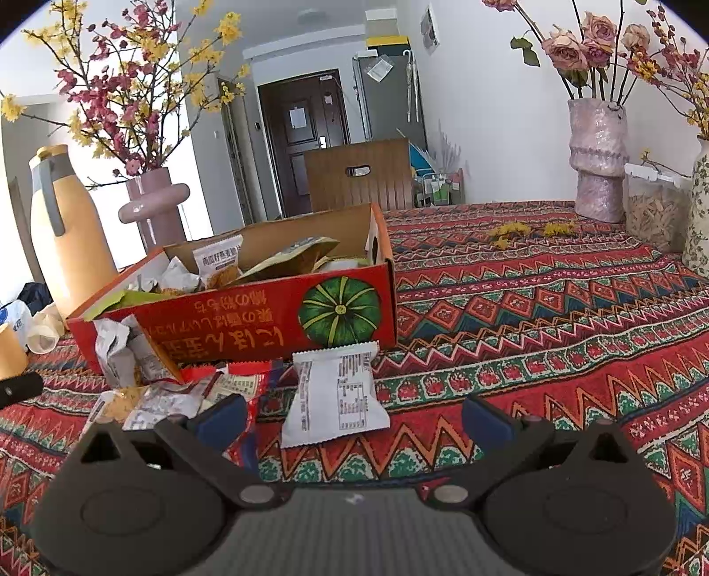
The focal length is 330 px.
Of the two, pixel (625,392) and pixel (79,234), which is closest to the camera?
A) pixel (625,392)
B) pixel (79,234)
A
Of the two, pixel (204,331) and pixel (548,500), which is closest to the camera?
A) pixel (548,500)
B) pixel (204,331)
A
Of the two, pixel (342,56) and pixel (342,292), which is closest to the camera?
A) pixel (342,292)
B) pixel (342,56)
A
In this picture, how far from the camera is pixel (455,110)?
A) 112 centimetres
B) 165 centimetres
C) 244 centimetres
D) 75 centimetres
B
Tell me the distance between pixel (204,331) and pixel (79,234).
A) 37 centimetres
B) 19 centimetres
A
